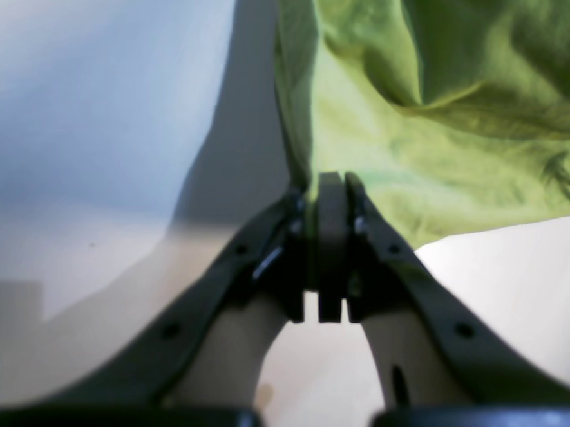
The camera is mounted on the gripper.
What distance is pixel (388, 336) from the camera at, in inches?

Roughly 3.1 inches from the viewpoint.

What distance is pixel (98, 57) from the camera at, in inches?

Roughly 6.2 inches from the viewpoint.

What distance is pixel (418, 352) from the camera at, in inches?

Roughly 2.5 inches from the viewpoint.

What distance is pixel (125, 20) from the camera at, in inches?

Roughly 6.3 inches from the viewpoint.

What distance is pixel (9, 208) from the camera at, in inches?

Roughly 6.1 inches from the viewpoint.

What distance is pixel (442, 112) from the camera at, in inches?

Roughly 7.1 inches from the viewpoint.

